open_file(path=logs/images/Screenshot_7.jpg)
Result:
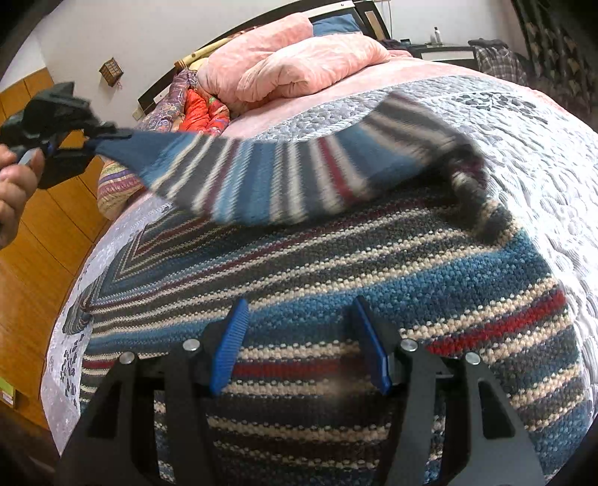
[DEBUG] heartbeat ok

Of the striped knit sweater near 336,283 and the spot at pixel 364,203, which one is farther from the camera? spot at pixel 364,203
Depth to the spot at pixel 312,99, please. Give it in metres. 0.537
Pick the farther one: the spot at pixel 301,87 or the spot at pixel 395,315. spot at pixel 301,87
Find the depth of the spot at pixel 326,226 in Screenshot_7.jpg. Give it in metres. 0.167
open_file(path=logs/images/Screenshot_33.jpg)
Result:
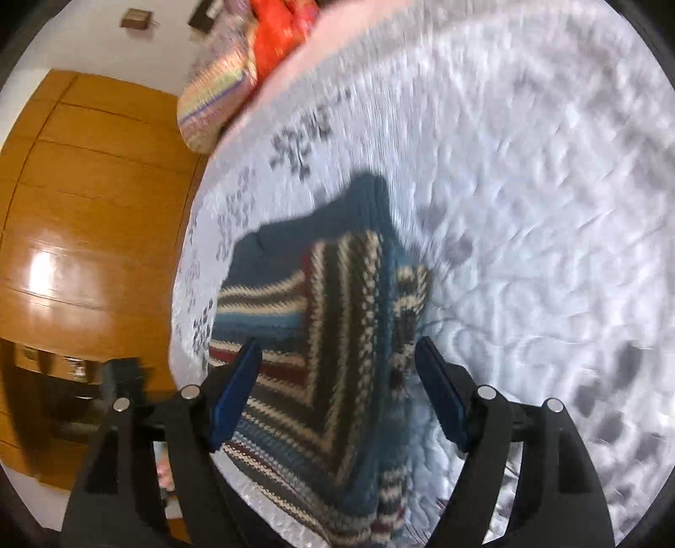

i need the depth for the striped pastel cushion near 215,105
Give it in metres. 0.571
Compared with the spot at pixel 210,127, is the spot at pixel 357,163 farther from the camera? nope
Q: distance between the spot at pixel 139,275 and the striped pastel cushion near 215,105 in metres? 1.549
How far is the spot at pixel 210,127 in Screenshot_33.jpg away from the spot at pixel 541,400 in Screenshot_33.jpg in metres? 0.982
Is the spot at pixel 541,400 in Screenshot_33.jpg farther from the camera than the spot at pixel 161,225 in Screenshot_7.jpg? nope
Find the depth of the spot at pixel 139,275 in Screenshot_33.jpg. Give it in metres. 1.513
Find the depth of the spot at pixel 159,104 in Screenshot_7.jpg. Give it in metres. 0.665
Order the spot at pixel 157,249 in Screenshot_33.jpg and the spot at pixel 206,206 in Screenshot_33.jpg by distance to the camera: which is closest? spot at pixel 206,206 in Screenshot_33.jpg
